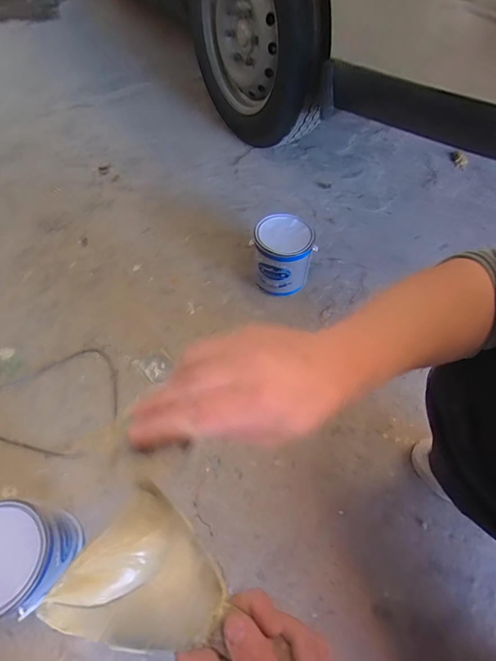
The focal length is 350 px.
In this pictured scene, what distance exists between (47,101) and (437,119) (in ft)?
5.164

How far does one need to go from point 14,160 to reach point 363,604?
1.698 m

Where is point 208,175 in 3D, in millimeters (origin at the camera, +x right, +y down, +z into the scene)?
(-140, -548, 1226)

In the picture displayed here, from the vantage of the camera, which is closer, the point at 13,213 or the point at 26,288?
the point at 26,288

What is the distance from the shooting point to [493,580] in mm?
637

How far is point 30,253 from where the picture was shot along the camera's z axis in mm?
1069

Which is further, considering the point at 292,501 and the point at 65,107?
the point at 65,107

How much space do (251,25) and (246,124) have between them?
0.988 feet

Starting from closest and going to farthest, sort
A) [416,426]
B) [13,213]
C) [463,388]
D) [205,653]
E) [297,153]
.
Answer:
[205,653]
[463,388]
[416,426]
[13,213]
[297,153]

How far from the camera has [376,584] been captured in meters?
0.626

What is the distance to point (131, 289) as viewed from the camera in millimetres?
994

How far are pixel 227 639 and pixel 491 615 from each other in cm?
66.0

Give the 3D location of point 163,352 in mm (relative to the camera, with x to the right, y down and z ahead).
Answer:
(-211, 54, 871)

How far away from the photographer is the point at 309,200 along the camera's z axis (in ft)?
3.964

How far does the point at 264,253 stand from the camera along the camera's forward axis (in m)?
0.864

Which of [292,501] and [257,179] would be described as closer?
[292,501]

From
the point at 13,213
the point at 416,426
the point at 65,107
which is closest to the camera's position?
the point at 416,426

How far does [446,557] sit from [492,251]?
0.611 meters

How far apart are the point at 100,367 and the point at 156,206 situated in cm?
57.0

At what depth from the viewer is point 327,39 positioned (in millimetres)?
884

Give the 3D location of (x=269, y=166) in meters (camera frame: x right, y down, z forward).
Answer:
(0.081, -0.610, 1.294)

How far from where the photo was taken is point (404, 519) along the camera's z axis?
685 mm

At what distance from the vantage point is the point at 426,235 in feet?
3.735
